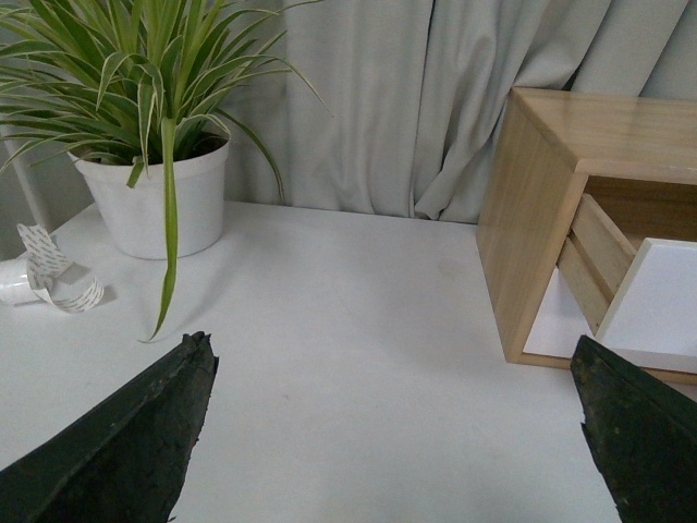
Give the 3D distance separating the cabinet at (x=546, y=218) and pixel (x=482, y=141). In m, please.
0.239 metres

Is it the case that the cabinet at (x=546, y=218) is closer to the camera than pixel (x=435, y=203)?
yes

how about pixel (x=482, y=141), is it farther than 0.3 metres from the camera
yes

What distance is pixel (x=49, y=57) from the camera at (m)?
0.380 metres

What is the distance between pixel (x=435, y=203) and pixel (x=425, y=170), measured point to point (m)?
0.056 metres

